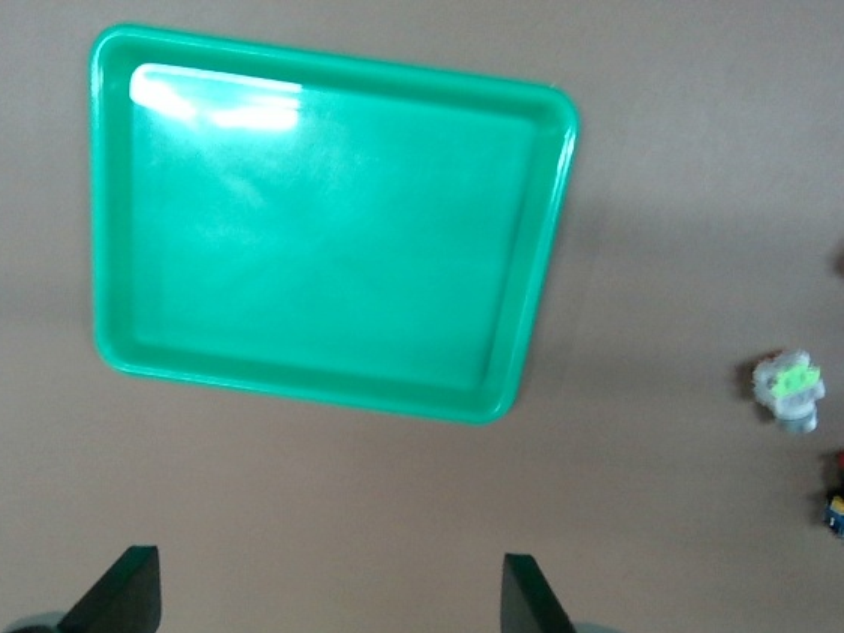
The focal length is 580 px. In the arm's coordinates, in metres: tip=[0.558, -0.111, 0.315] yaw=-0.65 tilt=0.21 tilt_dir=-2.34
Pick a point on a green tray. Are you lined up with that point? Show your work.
Green tray: at (334, 225)
Going straight down, the gripper lands at: (364, 326)
Error right in the picture ≈ -0.022 m
Error up in the picture ≈ 0.080 m
Picture right, in the arm's axes = (cos(yaw), sin(yaw)) = (cos(-0.65), sin(-0.65)) = (0.796, -0.605)
Picture up, in the arm's axes = (-sin(yaw), cos(yaw)) = (0.605, 0.796)
Move = error right × picture right + error up × picture up = -0.022 × (0.796, -0.605) + 0.080 × (0.605, 0.796) = (0.031, 0.077) m
Target = tip + move = (0.558, -0.111) + (0.031, 0.077) = (0.589, -0.034) m
Length of the move = √(0.031² + 0.077²) = 0.083 m
Lined up (within 0.02 m)? 0.083 ≥ 0.02, so no
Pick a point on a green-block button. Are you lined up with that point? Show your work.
Green-block button: at (789, 387)
Going straight down, the gripper lands at: (364, 326)
Error right in the picture ≈ 0.331 m
Error up in the picture ≈ -0.046 m
Picture right, in the arm's axes = (cos(yaw), sin(yaw)) = (cos(-0.65), sin(-0.65)) = (0.796, -0.605)
Picture up, in the arm's axes = (-sin(yaw), cos(yaw)) = (0.605, 0.796)
Move = error right × picture right + error up × picture up = 0.331 × (0.796, -0.605) + (-0.046) × (0.605, 0.796) = (0.236, -0.237) m
Target = tip + move = (0.558, -0.111) + (0.236, -0.237) = (0.794, -0.348) m
Length of the move = √(0.236² + (-0.237)²) = 0.334 m
Lined up (within 0.02 m)? 0.334 ≥ 0.02, so no
